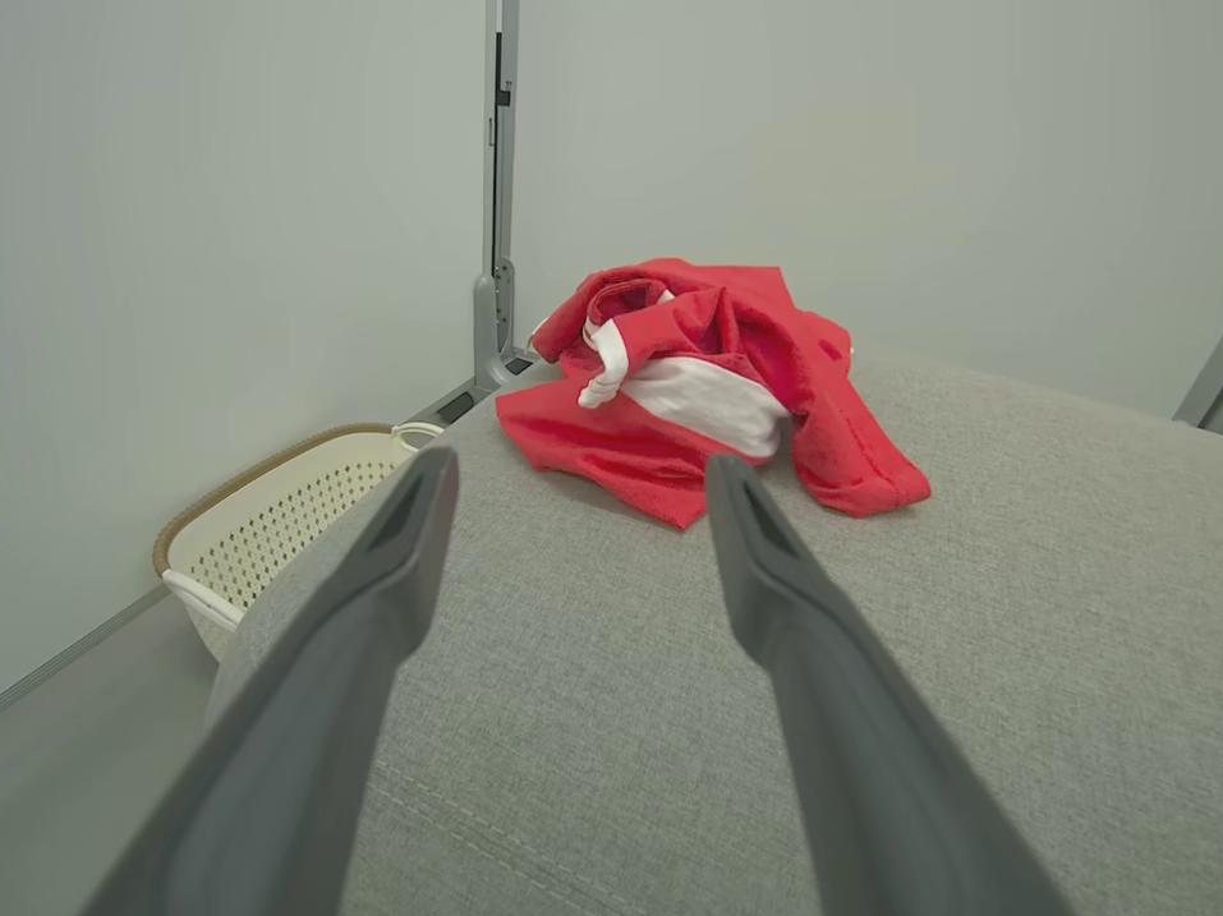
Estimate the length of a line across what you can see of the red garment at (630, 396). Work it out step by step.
True size ≈ 20.6 cm
Endpoints: (496, 405), (849, 382)
Size in the image = √((849 - 496)² + (405 - 382)²) = 354 px
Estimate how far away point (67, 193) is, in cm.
43.2
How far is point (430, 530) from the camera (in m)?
0.088
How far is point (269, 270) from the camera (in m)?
0.607
